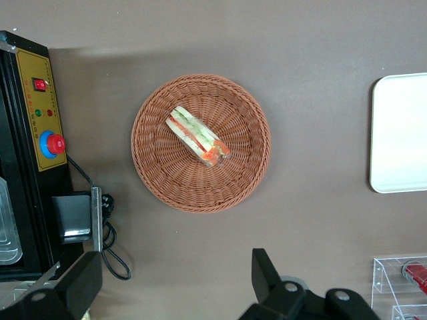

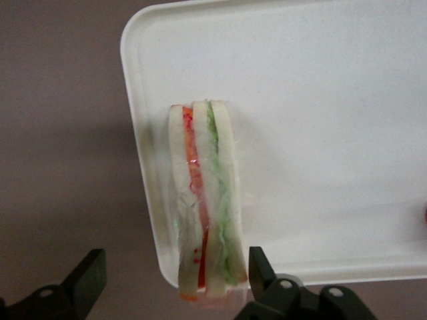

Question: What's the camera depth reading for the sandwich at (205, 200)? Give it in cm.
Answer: 16.7 cm

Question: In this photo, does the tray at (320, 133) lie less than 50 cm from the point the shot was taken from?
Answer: Yep

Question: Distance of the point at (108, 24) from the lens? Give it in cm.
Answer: 21.6 cm

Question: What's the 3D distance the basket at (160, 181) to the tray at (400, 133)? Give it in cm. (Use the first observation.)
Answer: 55.2 cm

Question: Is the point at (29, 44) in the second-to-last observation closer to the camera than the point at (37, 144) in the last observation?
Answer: Nope

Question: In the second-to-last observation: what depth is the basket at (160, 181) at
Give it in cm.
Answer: 58.4 cm

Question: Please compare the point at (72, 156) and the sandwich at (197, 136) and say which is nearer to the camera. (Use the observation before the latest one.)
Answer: The sandwich at (197, 136)

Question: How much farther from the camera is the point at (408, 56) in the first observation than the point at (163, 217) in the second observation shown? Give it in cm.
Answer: 29.7 cm

